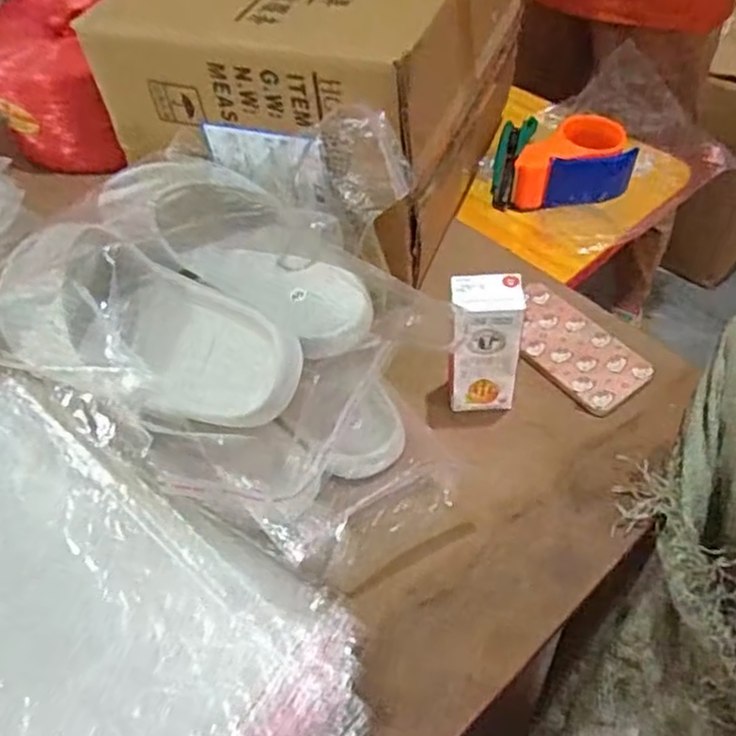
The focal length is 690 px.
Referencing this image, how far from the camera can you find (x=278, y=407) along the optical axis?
0.490 meters

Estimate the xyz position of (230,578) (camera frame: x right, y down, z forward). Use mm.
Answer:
(-91, 142, 467)

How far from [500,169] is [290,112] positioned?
0.335 meters

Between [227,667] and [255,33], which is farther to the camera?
[255,33]

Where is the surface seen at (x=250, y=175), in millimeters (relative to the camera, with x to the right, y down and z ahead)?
(-99, -166, 632)

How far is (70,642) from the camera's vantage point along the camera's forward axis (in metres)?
0.463

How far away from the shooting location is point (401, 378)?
0.640m

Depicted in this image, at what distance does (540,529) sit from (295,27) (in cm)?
44.9

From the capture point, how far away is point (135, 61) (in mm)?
593

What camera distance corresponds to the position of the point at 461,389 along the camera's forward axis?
590 mm

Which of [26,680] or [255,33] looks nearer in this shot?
[26,680]

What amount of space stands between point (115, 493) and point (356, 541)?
17.9 cm

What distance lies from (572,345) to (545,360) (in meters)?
0.032

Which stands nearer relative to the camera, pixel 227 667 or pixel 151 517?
pixel 227 667

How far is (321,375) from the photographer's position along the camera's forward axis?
0.500 metres

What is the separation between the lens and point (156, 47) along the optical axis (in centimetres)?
57.6

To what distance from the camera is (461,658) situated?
0.475 m

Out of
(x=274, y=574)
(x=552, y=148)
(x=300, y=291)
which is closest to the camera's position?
(x=274, y=574)

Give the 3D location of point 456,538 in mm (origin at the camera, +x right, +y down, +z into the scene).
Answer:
(71, 137, 538)

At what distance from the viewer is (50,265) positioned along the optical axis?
0.499 m

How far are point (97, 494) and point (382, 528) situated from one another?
0.687 ft

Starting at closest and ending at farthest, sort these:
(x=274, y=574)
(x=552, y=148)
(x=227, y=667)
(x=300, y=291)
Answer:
(x=227, y=667)
(x=274, y=574)
(x=300, y=291)
(x=552, y=148)

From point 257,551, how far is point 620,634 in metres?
0.326
